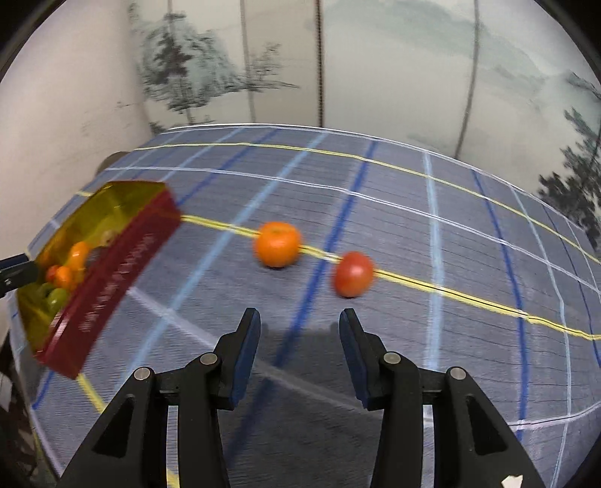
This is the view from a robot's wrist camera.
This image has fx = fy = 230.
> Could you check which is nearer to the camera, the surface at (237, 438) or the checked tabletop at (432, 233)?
The surface at (237, 438)
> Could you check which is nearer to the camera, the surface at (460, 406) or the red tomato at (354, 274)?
The surface at (460, 406)
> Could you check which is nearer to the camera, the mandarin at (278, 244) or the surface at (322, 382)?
The surface at (322, 382)
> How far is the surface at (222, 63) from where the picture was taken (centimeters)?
81.6 centimeters
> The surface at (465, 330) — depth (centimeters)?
14.2 centimeters
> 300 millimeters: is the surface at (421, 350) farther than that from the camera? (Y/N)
N
